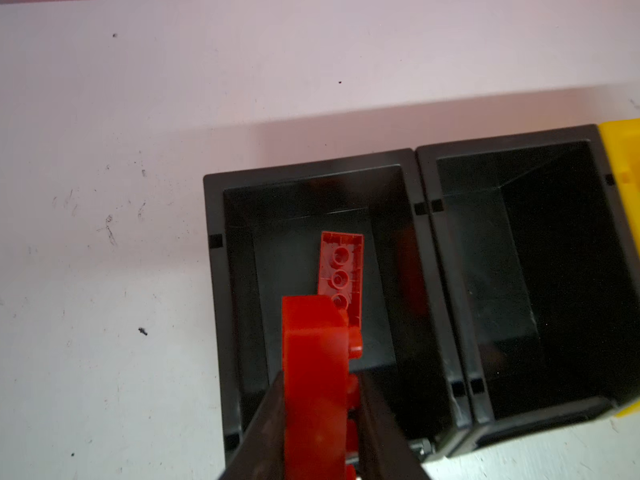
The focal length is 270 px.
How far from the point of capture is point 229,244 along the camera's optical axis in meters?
0.15

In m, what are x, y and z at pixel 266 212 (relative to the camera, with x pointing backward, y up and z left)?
(-0.192, 0.018, 0.038)

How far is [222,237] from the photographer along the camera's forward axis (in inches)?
5.51

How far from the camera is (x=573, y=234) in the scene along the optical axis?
181 mm

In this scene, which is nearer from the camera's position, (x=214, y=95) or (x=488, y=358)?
(x=488, y=358)

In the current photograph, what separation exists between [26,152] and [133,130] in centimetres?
8.5

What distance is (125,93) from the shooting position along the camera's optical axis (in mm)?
234

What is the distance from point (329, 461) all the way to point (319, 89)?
9.97 inches

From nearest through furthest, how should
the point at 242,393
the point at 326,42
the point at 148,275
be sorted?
1. the point at 242,393
2. the point at 148,275
3. the point at 326,42

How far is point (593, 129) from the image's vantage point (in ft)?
0.54

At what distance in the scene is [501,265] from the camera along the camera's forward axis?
226 millimetres

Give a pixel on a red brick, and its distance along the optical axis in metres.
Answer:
(313, 340), 0.075 metres

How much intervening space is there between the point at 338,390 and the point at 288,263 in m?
0.14

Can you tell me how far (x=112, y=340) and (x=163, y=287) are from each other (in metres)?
0.05

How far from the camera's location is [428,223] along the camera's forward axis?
0.488 feet

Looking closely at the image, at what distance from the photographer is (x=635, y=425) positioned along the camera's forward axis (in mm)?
217

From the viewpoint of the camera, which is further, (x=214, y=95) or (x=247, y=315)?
(x=214, y=95)

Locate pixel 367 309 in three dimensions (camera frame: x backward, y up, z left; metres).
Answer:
(-0.212, -0.051, -0.037)
